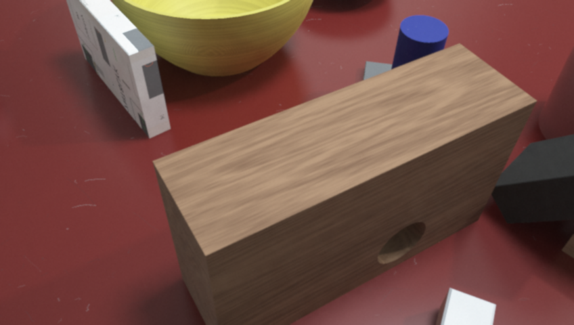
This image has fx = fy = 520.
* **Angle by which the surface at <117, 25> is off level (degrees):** 0
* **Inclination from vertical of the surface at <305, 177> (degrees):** 90
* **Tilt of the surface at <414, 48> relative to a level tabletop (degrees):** 90
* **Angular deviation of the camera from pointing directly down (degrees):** 42
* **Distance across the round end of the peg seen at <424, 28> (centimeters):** 4
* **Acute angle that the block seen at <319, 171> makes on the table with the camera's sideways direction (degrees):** 30
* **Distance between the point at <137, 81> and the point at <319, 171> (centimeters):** 19
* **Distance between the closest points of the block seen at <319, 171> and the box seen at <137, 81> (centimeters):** 13
